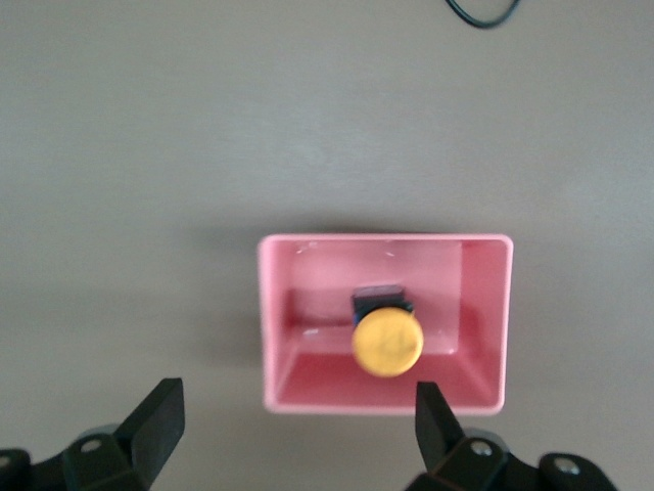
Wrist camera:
the round orange-yellow cap seen at x=387, y=343 depth value: 0.224 meters
estimated depth of the point at x=198, y=461: 0.322 meters
true distance the round orange-yellow cap seen at x=387, y=343 to the point at x=541, y=448: 0.193 meters
the point at x=561, y=299 range from camera: 0.296 meters
depth to the point at x=515, y=377: 0.305 meters
the point at x=541, y=448 distance to camera: 0.312 meters
